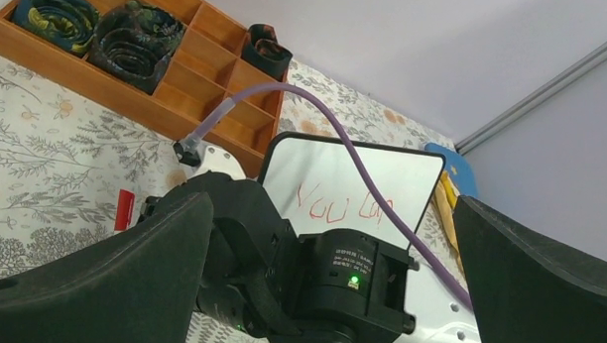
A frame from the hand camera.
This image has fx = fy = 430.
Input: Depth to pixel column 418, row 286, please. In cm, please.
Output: 28.7 centimetres
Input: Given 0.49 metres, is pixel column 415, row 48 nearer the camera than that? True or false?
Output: false
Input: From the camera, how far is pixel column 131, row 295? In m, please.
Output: 0.097 metres
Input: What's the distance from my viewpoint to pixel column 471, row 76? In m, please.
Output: 0.950 metres
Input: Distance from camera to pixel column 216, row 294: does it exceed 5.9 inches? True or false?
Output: true
